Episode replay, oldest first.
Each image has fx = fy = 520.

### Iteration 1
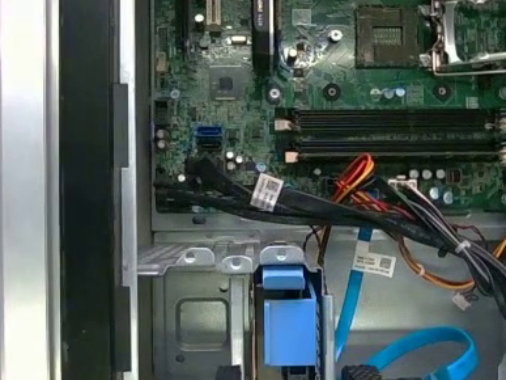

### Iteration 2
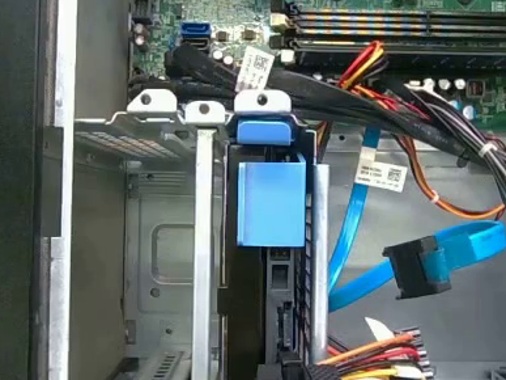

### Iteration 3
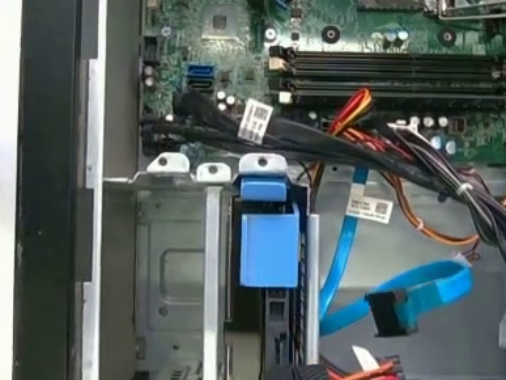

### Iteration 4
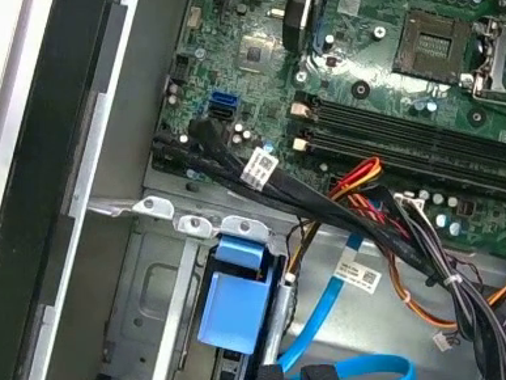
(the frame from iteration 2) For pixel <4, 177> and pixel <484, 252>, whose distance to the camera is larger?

Pixel <484, 252>.

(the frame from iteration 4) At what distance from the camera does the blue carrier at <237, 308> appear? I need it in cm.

18.9 cm.

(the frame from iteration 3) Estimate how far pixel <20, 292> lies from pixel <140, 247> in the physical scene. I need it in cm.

17.0 cm.

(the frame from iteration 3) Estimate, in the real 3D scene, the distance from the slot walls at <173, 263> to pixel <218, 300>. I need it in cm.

15.7 cm.

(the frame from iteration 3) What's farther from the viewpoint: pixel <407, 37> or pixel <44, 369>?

Pixel <407, 37>.

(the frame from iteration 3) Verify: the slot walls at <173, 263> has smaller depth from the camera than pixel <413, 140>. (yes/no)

No.

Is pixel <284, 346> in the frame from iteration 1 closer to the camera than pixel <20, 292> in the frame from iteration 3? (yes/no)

No.

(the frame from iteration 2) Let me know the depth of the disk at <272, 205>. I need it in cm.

16.1 cm.

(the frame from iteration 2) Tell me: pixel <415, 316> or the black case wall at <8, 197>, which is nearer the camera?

The black case wall at <8, 197>.

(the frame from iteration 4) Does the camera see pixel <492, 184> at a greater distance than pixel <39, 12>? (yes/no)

No.

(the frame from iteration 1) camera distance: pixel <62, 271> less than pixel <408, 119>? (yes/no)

Yes.

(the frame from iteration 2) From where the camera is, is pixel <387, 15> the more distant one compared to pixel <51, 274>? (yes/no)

Yes.

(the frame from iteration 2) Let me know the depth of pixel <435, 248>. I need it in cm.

19.5 cm.

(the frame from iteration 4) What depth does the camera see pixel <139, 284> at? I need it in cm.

34.6 cm.

